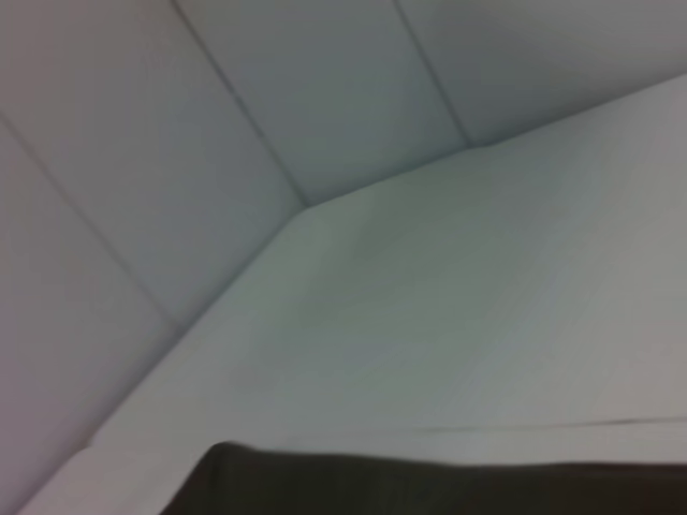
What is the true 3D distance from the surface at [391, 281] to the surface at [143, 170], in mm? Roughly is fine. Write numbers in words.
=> four hundred eighty-four millimetres
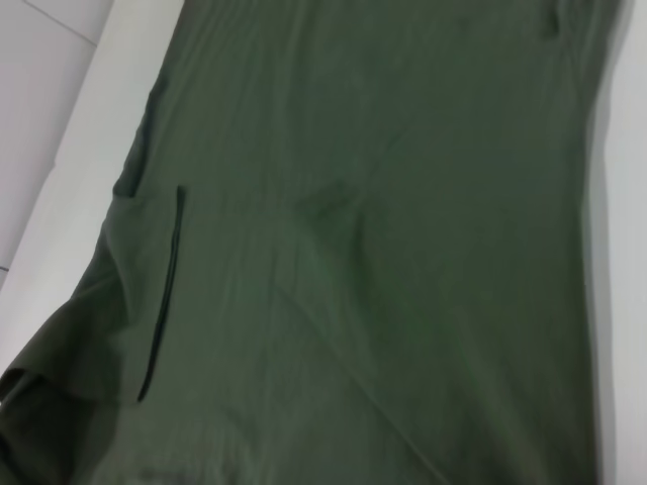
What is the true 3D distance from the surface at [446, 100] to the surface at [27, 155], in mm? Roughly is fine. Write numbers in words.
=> seven hundred seventy-six millimetres
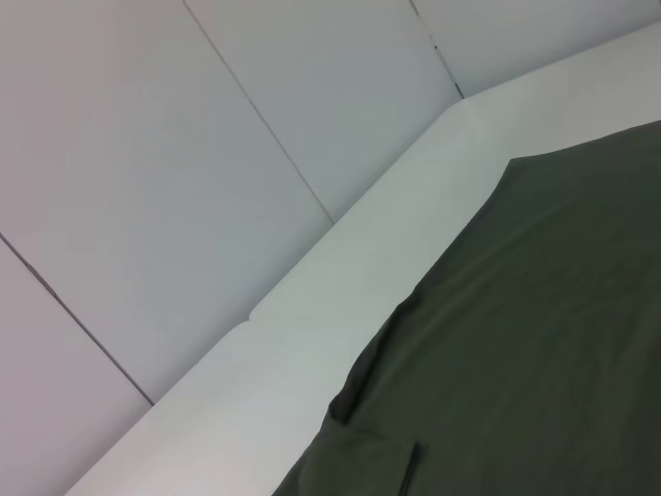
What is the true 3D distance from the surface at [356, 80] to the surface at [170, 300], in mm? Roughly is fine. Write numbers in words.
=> four hundred seventy-seven millimetres
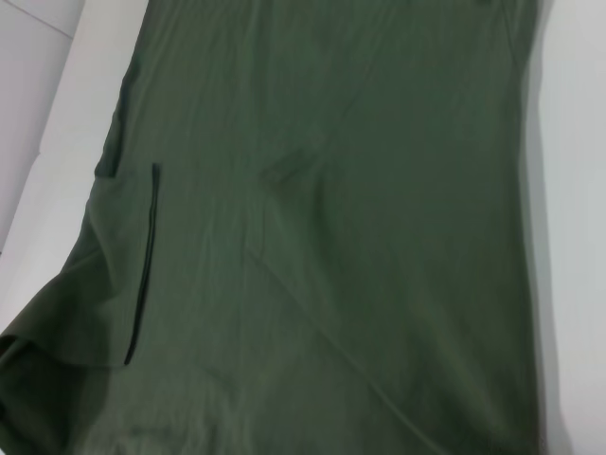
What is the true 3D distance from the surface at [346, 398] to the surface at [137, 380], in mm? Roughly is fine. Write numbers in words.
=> two hundred two millimetres
